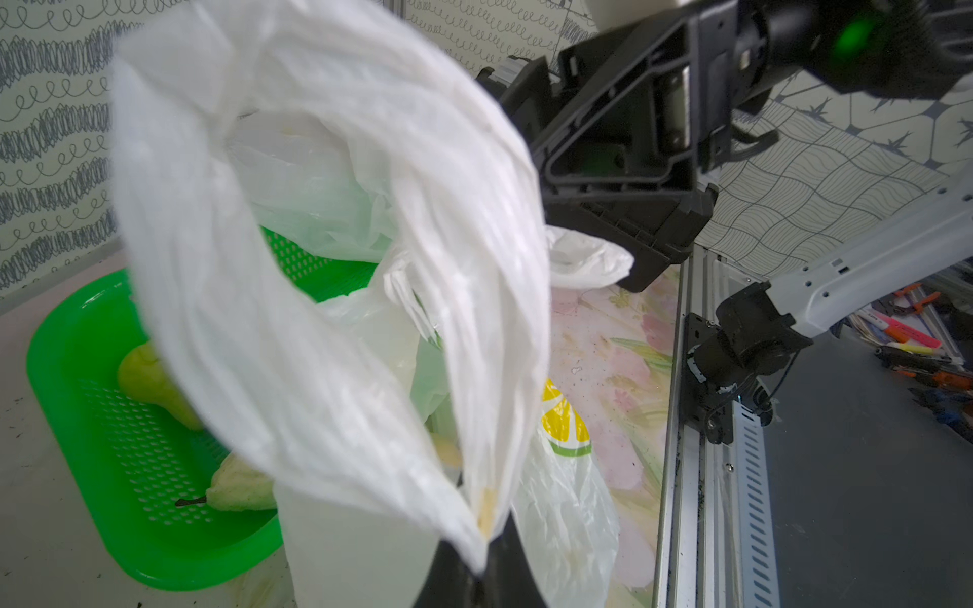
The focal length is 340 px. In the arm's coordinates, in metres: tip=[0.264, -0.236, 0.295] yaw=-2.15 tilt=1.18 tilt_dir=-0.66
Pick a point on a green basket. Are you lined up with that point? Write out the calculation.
Green basket: pixel (140, 463)
Spot straight below the gripper: (418, 569)
Error right in the image ≈ -0.218 m
Error up in the image ≈ 0.054 m
Image right, in the arm's axes = (cos(yaw), sin(yaw)) = (cos(-2.15), sin(-2.15)) = (-0.547, -0.837)
Image up, in the arm's axes = (-sin(yaw), cos(yaw)) = (0.837, -0.547)
Move = error right * image right + error up * image up = -0.218 * (-0.547, -0.837) + 0.054 * (0.837, -0.547) = (0.164, 0.153) m
Goal = tip + move = (0.264, -0.236) + (0.164, 0.153) = (0.428, -0.083) m
Length of the move = sqrt(0.164^2 + 0.153^2) = 0.224 m
Lined up (within 0.02 m)? 0.224 >= 0.02, so no
